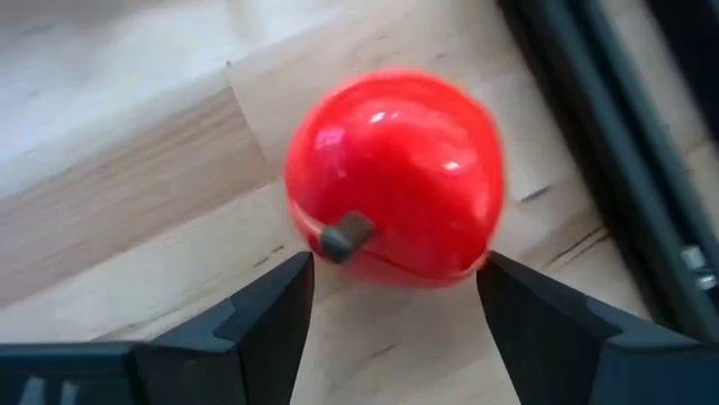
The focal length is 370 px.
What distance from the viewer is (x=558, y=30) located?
0.389 ft

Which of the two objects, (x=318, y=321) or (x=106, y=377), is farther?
(x=318, y=321)

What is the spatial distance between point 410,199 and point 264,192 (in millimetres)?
59

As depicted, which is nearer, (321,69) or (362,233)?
(362,233)

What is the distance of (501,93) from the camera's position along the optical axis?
13.5cm

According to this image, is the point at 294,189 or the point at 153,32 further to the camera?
the point at 153,32

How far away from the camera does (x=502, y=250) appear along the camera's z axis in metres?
0.13

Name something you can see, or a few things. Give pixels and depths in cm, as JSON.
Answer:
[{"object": "counter", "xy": [134, 203], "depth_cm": 12.4}]

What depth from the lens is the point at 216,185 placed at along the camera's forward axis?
0.414ft

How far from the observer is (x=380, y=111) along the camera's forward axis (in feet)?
0.30

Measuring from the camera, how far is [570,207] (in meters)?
0.14

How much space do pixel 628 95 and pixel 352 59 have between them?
0.307 feet

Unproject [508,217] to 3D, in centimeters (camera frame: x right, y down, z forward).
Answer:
(5.2, 0.5, 13.3)

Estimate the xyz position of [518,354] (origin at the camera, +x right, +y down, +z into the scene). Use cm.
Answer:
(3.5, 3.4, 8.3)

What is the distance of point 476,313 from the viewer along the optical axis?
0.13 meters

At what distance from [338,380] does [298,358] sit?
4.4 centimetres

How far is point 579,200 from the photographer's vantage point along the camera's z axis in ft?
0.44

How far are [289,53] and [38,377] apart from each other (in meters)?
0.12
